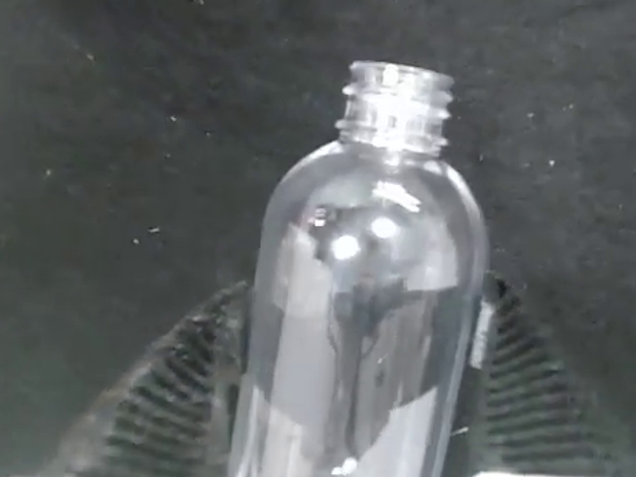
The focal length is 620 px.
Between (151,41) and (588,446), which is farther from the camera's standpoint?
(151,41)

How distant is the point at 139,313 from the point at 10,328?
32 mm

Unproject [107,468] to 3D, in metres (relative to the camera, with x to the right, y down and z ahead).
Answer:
(-0.028, 0.031, 0.086)

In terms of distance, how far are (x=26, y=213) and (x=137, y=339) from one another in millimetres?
40

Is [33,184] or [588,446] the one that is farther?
[33,184]

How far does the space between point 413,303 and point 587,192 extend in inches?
2.47

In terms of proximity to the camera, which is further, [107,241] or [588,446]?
[107,241]

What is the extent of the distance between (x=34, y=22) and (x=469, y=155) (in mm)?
101

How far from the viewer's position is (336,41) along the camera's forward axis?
137 millimetres

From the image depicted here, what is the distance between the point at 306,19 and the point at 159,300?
2.96 inches

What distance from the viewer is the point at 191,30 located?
0.137 metres

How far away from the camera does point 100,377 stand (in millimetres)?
160

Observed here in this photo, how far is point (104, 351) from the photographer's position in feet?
0.519

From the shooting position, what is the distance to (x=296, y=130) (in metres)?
0.142

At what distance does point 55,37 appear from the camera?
0.454 ft

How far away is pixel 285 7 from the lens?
135 millimetres

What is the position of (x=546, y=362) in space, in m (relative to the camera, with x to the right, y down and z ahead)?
(0.038, 0.020, 0.102)

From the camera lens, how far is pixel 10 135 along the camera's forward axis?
0.144 meters

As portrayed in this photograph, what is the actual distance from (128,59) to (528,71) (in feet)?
0.293

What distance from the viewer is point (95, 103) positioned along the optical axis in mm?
142

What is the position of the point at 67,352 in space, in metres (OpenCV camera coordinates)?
(-0.062, 0.028, 0.159)
